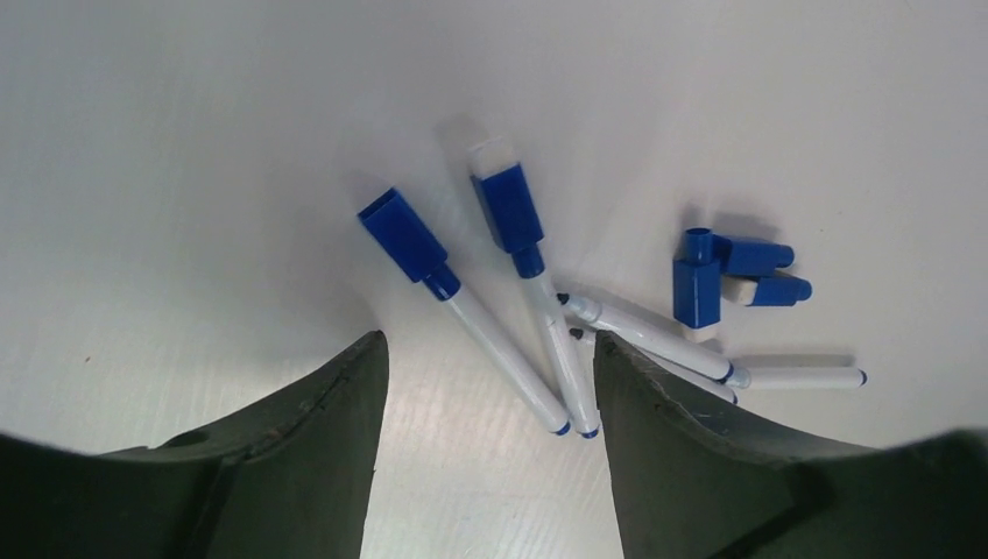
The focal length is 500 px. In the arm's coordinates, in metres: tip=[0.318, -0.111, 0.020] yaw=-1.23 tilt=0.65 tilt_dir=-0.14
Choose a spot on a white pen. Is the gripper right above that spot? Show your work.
White pen: pixel (389, 218)
Going straight down, the gripper lands at: (478, 326)
Offset right in the image ≈ -0.027 m
Offset up in the image ≈ 0.038 m
Image right, in the arm's axes = (cos(yaw), sin(yaw)) = (cos(-1.23), sin(-1.23)) = (0.334, -0.942)
Image up, in the arm's axes = (-sin(yaw), cos(yaw)) = (0.942, 0.334)
Move = offset right × image right + offset up × image up = -0.027 × (0.334, -0.942) + 0.038 × (0.942, 0.334) = (0.027, 0.038) m
Target = tip + move = (0.318, -0.111) + (0.027, 0.038) = (0.345, -0.073) m
Length of the move = √(0.027² + 0.038²) = 0.047 m
Lined up (within 0.02 m)? 0.047 ≥ 0.02, so no
